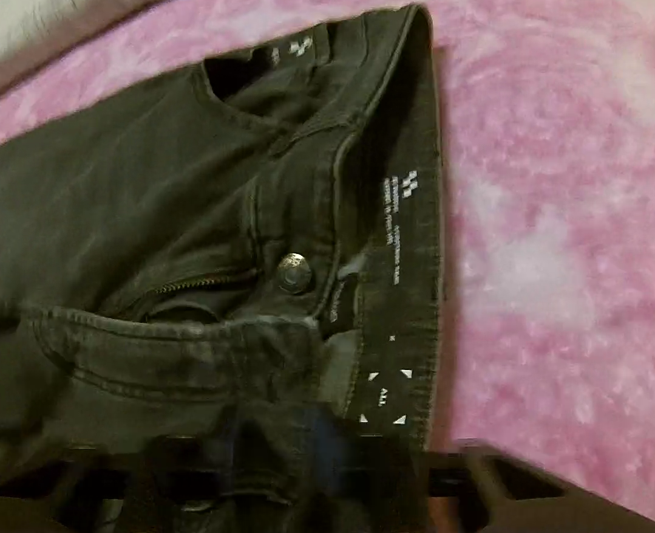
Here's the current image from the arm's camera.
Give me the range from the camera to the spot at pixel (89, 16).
That's 477 millimeters.
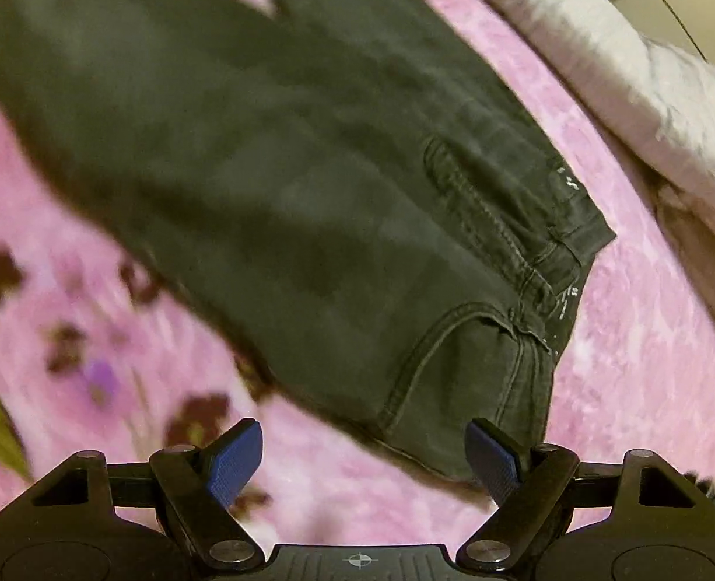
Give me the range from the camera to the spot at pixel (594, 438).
That's 337 millimeters.
